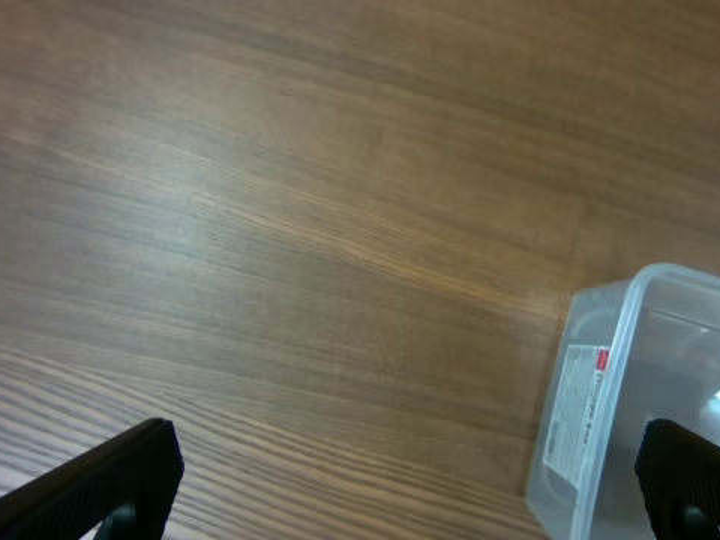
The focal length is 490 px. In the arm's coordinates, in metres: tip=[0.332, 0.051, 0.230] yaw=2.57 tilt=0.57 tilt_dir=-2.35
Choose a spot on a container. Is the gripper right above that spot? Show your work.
Container: pixel (690, 350)
Spot straight below the gripper: (364, 354)
Gap right in the picture ≈ 0.247 m
Gap up in the picture ≈ 0.002 m
Picture right, in the arm's axes = (cos(yaw), sin(yaw)) = (cos(2.57), sin(2.57)) = (-0.841, 0.541)
Picture up, in the arm's axes = (-sin(yaw), cos(yaw)) = (-0.541, -0.841)
Move = gap right × picture right + gap up × picture up = 0.247 × (-0.841, 0.541) + 0.002 × (-0.541, -0.841) = (-0.209, 0.132) m
Goal = tip + move = (0.332, 0.051) + (-0.209, 0.132) = (0.123, 0.183) m
Length of the move = √((-0.209)² + 0.132²) = 0.247 m
Lined up (within 0.02 m)? 0.247 ≥ 0.02, so no
